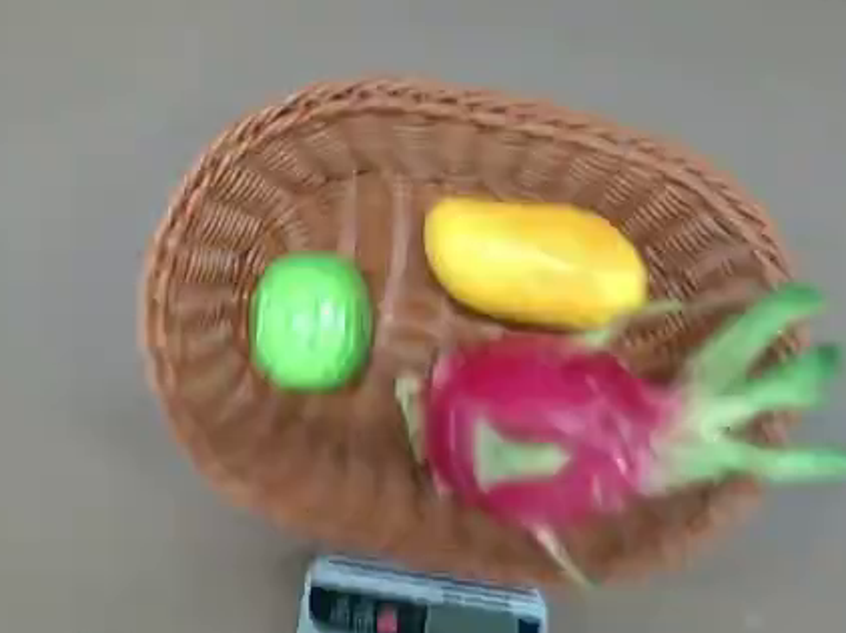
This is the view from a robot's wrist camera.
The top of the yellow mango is 71 mm above the work surface.
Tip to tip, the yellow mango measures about 112 mm.
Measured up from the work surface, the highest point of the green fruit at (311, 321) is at 78 mm.
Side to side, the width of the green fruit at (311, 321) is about 63 mm.
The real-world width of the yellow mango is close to 62 mm.
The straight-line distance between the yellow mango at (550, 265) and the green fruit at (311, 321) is 124 mm.
